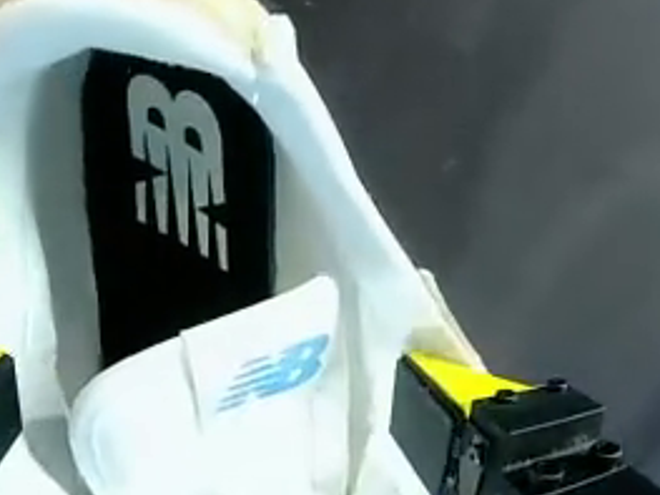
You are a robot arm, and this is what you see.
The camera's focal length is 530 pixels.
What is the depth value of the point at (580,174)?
0.210 m
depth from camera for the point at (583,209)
0.214 m
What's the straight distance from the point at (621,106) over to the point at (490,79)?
0.070 m
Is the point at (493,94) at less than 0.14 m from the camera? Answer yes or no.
no
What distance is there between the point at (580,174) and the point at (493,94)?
0.055 m
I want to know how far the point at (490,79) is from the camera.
0.195 m
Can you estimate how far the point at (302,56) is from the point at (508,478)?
0.155 m
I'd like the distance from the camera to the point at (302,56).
0.182 m
